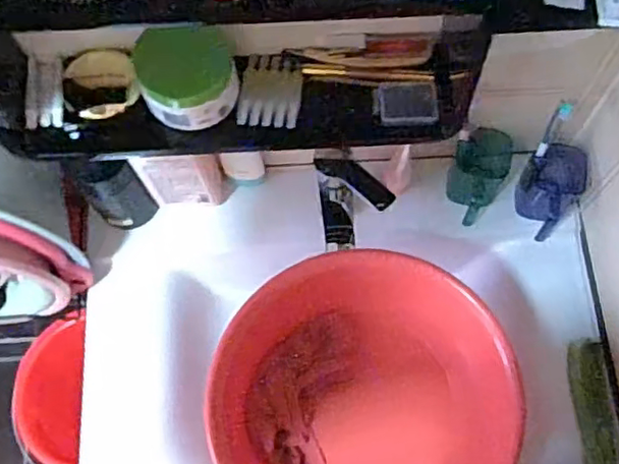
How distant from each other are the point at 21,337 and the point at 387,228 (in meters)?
1.420

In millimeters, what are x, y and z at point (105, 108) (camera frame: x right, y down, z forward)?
(-206, -124, 676)

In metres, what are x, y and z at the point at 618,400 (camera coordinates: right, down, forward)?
(0.416, 0.226, 0.794)

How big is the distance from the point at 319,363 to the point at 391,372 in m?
0.096

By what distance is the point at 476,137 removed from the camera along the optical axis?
0.868 meters

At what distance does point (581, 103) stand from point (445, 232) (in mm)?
249

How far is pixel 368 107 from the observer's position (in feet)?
2.193

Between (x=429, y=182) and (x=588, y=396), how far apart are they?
1.215 feet

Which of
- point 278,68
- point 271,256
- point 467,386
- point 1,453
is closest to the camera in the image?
point 278,68

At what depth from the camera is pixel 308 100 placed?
0.672 meters

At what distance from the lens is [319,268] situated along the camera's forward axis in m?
0.791

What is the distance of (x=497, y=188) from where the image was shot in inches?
34.82

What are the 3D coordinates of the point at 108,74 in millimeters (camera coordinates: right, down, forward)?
(-206, -161, 688)

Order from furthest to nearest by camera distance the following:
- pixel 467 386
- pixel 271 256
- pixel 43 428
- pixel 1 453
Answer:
1. pixel 1 453
2. pixel 43 428
3. pixel 271 256
4. pixel 467 386

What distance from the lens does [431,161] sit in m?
0.883

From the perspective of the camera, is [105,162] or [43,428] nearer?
[105,162]

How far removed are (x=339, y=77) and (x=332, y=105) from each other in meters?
0.029

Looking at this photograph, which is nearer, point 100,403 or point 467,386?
point 467,386

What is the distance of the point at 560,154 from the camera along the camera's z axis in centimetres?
82.5

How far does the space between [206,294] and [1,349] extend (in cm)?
119.7

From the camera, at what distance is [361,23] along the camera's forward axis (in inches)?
26.05

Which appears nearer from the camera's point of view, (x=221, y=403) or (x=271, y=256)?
(x=221, y=403)

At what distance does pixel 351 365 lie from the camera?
2.666 ft
